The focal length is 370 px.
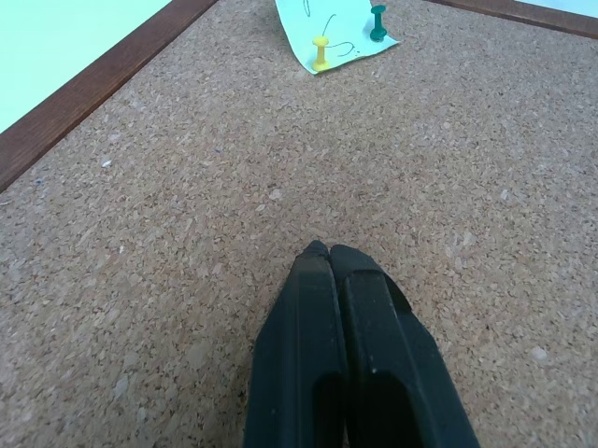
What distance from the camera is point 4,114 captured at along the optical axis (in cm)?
13.5

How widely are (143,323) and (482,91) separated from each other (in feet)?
0.51

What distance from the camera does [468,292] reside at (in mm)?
102

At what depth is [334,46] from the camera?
16.4 cm

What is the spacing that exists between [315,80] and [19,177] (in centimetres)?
11.2

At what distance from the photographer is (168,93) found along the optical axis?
0.14m

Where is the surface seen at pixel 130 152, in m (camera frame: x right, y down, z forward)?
(-0.057, -0.026, 0.125)

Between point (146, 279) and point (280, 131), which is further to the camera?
point (280, 131)

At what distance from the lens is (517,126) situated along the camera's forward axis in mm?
142

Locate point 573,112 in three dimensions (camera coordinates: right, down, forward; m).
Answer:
(0.113, -0.048, 0.149)

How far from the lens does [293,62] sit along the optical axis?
0.16m

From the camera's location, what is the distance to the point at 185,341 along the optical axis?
9.2cm

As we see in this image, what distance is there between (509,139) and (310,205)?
83mm

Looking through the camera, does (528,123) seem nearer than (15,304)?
No

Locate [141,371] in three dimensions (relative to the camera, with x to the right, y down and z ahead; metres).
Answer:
(-0.038, 0.034, 0.087)

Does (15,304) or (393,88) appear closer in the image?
(15,304)

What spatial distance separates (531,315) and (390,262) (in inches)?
1.57

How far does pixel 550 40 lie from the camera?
0.590 feet

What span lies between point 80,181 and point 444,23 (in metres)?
0.18

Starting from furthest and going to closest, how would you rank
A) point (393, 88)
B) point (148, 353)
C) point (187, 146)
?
point (393, 88) > point (187, 146) > point (148, 353)

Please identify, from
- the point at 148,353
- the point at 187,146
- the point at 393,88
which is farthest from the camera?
the point at 393,88

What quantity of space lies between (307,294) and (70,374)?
0.201ft

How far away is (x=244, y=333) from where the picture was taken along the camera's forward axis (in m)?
0.09
